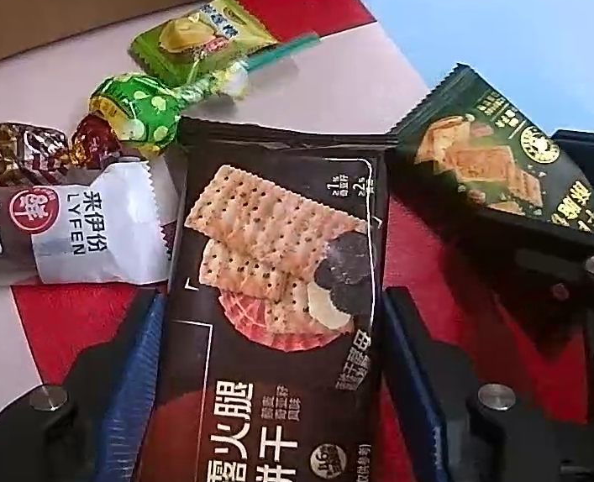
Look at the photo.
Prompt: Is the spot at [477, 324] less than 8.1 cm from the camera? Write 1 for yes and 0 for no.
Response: 0

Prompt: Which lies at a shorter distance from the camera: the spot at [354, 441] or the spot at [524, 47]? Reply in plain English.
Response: It's the spot at [354, 441].

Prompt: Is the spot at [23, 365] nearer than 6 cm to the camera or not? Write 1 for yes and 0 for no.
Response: 0

